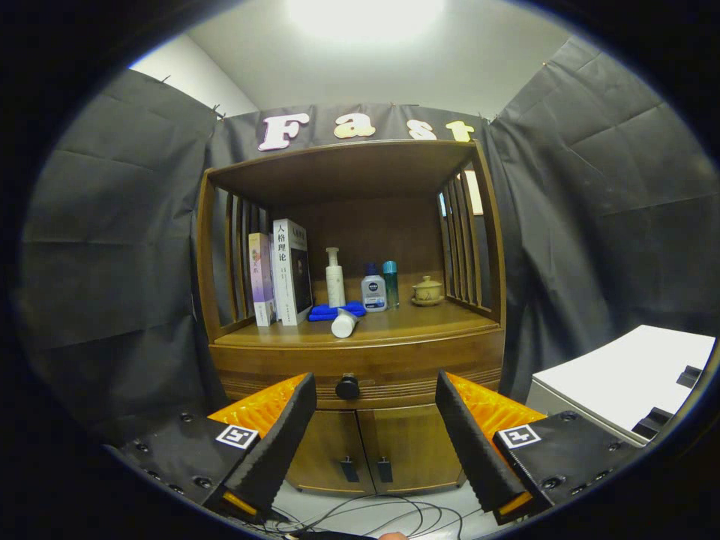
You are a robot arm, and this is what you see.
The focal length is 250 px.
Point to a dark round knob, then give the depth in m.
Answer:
<346, 387>, 0.33 m
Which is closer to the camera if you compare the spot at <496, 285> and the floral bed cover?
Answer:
not in frame
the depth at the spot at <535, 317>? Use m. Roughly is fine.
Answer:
0.90
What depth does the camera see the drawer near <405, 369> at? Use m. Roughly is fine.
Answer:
0.36
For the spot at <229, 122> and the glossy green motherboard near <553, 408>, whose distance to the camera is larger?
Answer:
not found
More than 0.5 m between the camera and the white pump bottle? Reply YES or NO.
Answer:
YES
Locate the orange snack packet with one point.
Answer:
can't see any orange snack packet
